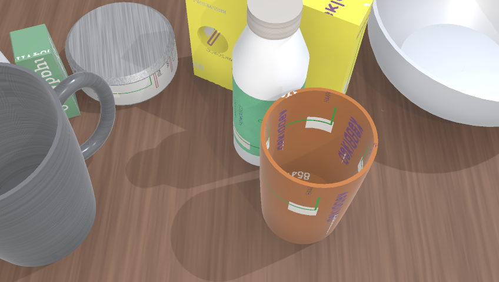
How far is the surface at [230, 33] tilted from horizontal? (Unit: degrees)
90

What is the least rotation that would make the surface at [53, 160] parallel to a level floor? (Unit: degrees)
89

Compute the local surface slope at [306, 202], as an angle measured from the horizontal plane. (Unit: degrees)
89

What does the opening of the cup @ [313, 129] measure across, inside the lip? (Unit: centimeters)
6

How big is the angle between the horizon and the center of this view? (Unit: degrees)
59

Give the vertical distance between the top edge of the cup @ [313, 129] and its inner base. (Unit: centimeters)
10

